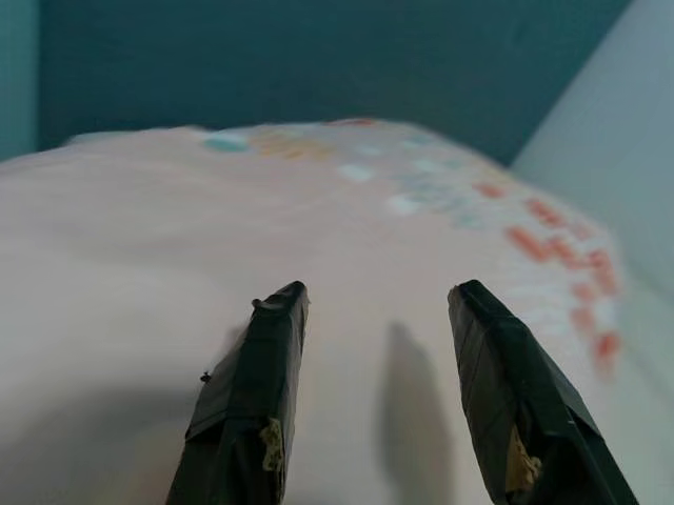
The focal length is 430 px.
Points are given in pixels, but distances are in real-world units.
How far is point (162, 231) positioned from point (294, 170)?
90mm

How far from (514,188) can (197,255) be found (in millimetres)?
274

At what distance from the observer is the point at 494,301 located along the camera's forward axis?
94mm

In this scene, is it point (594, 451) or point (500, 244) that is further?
point (500, 244)

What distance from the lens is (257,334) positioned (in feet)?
0.262

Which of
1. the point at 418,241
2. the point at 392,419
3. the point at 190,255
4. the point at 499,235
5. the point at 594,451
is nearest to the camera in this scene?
the point at 594,451

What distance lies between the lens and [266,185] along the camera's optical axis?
21.3 centimetres

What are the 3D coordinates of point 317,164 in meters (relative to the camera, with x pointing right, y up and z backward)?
(-0.011, 0.047, -0.246)

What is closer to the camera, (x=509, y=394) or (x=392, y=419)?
(x=509, y=394)

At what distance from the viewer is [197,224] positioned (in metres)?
0.173

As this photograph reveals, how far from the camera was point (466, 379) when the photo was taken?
93mm

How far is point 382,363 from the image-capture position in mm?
132

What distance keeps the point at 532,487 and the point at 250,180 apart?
0.578 feet

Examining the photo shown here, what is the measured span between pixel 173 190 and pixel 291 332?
0.404 ft

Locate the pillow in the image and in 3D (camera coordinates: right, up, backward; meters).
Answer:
(349,221), at (0.006, 0.013, -0.213)

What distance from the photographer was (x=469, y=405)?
9.0cm

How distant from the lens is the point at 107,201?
0.162m

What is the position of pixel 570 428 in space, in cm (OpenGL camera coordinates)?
(3.5, -2.7, -6.3)
